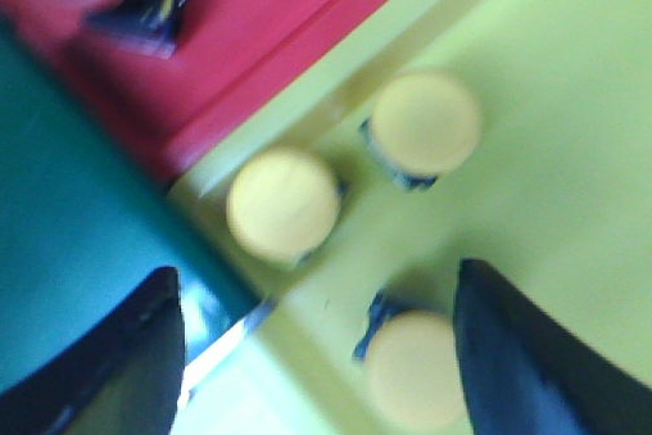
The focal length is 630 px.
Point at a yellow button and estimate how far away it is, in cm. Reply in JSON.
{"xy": [283, 199], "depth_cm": 21.6}
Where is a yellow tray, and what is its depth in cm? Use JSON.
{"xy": [579, 9], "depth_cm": 29.4}
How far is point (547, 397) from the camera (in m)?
0.075
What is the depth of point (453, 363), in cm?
21.0
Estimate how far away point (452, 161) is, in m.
0.215
